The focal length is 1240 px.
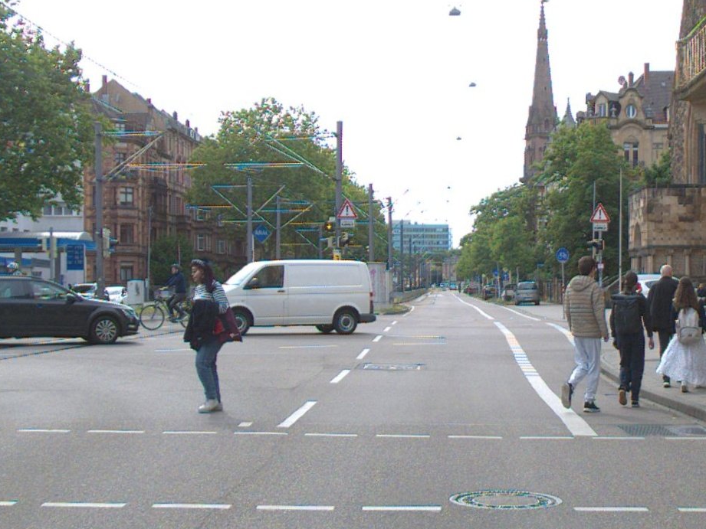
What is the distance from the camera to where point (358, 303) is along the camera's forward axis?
3415 cm

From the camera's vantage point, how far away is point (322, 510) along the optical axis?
26.9 feet

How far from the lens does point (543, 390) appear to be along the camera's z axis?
59.6 feet

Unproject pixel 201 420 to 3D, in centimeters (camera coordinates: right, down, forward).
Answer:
(-160, 159, 1342)

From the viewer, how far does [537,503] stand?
8.27 meters

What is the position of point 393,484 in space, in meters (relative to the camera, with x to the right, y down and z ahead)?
(0.30, 1.53, 9.07)

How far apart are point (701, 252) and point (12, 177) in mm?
42249

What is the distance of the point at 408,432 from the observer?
12.3 meters

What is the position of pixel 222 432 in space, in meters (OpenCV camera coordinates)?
(-1.27, 1.56, 12.25)

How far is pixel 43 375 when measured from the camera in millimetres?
19632

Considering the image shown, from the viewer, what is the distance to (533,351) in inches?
1070

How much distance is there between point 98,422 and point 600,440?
519 centimetres

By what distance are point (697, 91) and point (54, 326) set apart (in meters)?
14.8

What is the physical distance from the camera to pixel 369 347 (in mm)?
27867

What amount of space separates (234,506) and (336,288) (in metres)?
25.8

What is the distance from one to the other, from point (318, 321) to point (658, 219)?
4160cm

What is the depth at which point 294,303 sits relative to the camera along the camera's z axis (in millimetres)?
33542
